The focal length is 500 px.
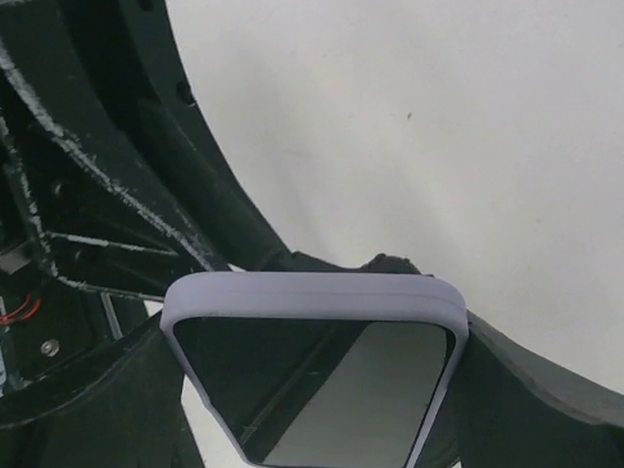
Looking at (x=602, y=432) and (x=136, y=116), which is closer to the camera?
(x=602, y=432)

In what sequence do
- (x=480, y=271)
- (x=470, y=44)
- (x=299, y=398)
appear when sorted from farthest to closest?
(x=470, y=44), (x=480, y=271), (x=299, y=398)

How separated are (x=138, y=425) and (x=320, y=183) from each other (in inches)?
13.04

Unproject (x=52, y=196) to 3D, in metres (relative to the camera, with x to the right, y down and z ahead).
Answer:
(-0.086, -0.012, 0.168)

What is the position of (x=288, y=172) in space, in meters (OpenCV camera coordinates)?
(-0.020, -0.052, 0.431)

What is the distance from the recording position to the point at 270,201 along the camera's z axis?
425 mm

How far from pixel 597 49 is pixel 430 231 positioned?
201 millimetres

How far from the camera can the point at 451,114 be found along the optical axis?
1.349 ft

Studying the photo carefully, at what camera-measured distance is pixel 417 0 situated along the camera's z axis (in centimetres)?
46.0

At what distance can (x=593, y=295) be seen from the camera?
0.336m

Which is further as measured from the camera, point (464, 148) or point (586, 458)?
point (464, 148)

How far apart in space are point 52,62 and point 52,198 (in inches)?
1.88

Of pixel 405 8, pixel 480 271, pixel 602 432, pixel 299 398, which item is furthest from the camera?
pixel 405 8

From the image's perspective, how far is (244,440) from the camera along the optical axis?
16.3 cm

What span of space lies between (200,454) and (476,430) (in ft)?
1.002

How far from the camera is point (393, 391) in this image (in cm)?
13.7

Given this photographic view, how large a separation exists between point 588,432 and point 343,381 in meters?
0.077

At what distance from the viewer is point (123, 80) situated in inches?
6.96

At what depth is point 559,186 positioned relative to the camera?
1.209 feet

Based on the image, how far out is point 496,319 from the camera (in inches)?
13.65

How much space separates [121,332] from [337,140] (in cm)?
24.4

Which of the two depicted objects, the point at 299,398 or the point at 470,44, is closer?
the point at 299,398

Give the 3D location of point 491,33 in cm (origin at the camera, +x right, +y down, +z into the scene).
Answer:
(15.2, -17.0, 42.9)
